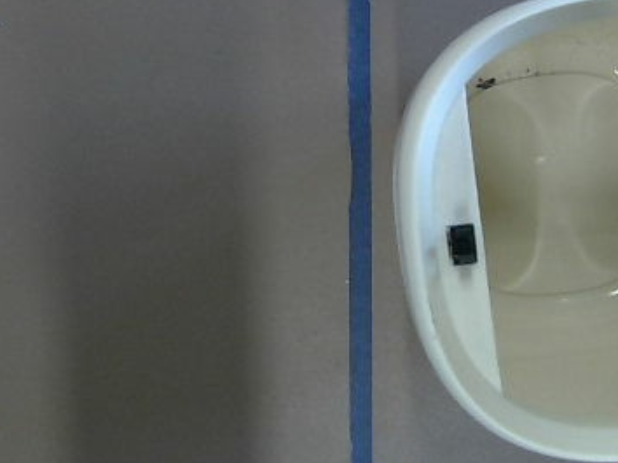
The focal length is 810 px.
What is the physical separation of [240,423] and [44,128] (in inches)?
6.38

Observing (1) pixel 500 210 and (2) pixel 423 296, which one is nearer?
(2) pixel 423 296

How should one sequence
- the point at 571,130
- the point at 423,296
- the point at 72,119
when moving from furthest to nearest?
1. the point at 72,119
2. the point at 571,130
3. the point at 423,296

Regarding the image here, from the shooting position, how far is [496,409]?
22.8 cm

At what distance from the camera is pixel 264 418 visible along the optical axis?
0.38 m

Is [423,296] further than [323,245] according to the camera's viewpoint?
No

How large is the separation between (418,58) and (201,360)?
16.9 centimetres

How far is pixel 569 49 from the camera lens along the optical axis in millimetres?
340

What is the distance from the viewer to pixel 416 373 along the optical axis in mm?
371

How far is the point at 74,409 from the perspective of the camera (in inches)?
15.30

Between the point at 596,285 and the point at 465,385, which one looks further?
the point at 596,285

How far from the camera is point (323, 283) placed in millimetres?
369

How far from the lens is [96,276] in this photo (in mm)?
379

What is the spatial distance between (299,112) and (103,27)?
9.6 cm

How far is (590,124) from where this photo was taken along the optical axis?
34.5cm

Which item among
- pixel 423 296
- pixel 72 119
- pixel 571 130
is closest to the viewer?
pixel 423 296

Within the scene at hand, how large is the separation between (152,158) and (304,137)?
70 millimetres

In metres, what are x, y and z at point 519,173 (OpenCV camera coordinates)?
(0.093, -0.025, 0.351)

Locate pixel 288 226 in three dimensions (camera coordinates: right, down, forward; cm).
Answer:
(-0.9, -0.3, 36.7)

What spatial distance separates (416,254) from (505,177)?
5.55 inches

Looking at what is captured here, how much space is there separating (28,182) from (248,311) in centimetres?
11.7

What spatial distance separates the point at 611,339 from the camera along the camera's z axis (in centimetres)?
35.3

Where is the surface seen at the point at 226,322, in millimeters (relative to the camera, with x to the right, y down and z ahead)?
(-38, 41, 376)
